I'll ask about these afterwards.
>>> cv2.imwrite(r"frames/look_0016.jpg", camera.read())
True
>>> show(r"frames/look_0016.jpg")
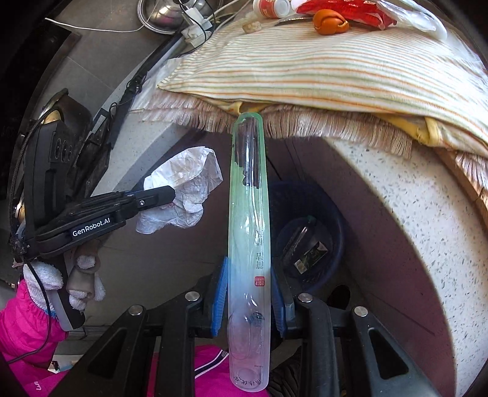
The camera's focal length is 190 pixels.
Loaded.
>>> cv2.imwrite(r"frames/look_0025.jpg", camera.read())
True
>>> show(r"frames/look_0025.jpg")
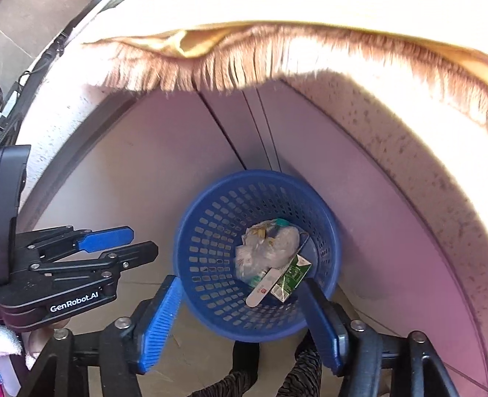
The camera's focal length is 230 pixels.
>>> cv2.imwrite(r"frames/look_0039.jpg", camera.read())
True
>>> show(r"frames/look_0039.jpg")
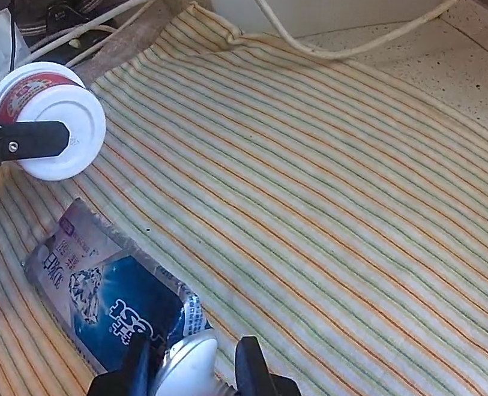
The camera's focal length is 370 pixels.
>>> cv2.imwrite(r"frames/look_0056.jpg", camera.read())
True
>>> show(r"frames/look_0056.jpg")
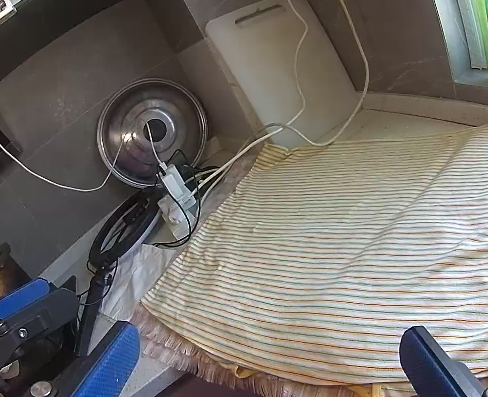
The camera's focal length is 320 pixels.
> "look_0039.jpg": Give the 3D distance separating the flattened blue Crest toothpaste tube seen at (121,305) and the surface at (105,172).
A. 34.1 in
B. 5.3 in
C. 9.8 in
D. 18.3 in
B
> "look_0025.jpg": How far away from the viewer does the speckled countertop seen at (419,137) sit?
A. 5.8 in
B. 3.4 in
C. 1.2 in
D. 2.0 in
D
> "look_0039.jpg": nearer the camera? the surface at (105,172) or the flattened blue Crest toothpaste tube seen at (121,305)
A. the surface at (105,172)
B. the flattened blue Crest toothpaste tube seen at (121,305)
B
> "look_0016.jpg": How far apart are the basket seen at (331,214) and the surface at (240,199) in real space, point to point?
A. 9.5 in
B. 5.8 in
A
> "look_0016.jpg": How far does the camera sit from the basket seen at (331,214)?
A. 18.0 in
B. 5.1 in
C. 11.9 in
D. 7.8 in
C
